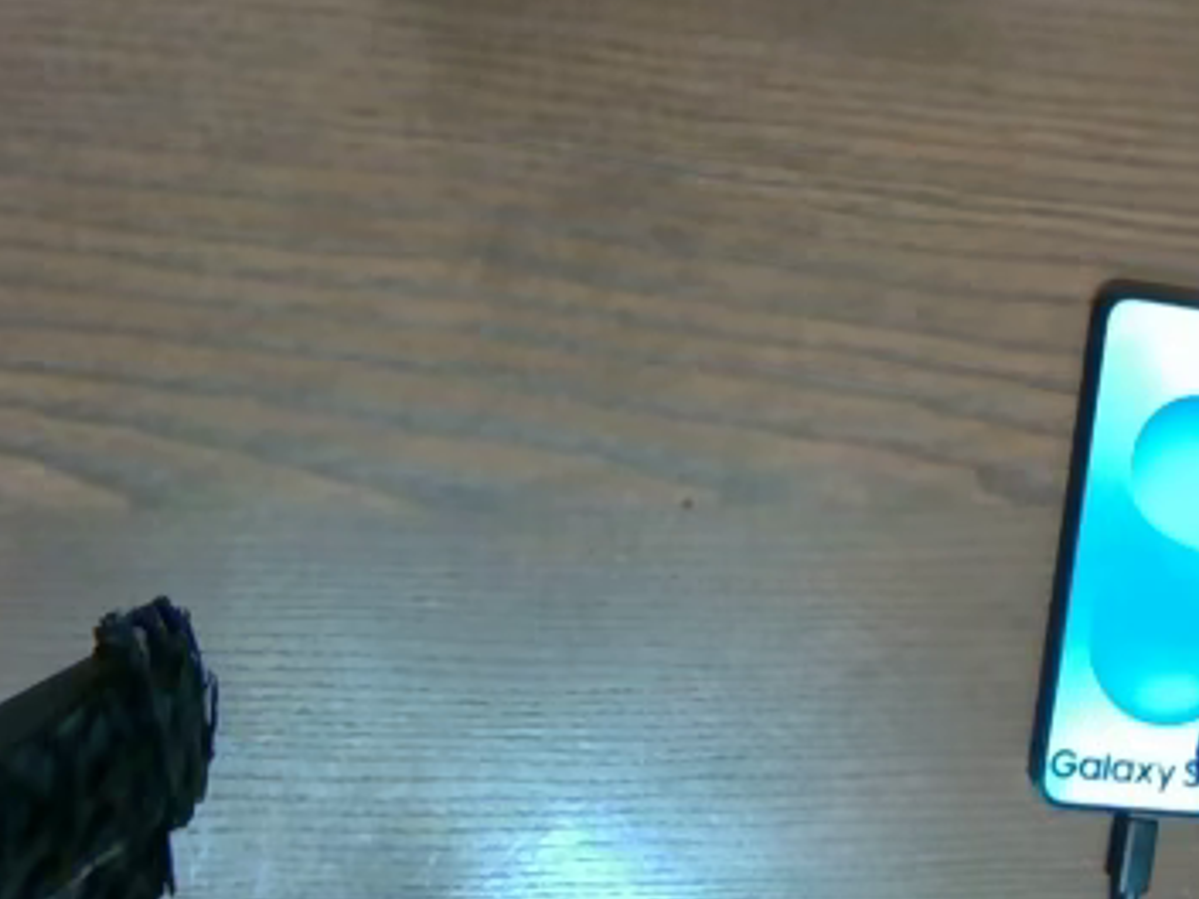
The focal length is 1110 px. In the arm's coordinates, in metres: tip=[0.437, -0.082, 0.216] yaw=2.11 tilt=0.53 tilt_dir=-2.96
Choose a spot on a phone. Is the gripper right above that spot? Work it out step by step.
Phone: at (1176, 543)
Spot straight below the gripper: (543, 465)
Gap right in the image ≈ 0.193 m
Gap up in the image ≈ -0.026 m
Image right, in the arm's axes = (cos(yaw), sin(yaw)) = (cos(2.11), sin(2.11)) = (-0.513, 0.858)
Image up, in the arm's axes = (-sin(yaw), cos(yaw)) = (-0.858, -0.513)
Move = gap right * image right + gap up * image up = 0.193 * (-0.513, 0.858) + (-0.026) * (-0.858, -0.513) = (-0.077, 0.179) m
Goal = tip + move = (0.437, -0.082) + (-0.077, 0.179) = (0.360, 0.097) m
Length of the move = sqrt((-0.077)^2 + 0.179^2) = 0.195 m
Lined up (within 0.02 m)? 0.195 >= 0.02, so no
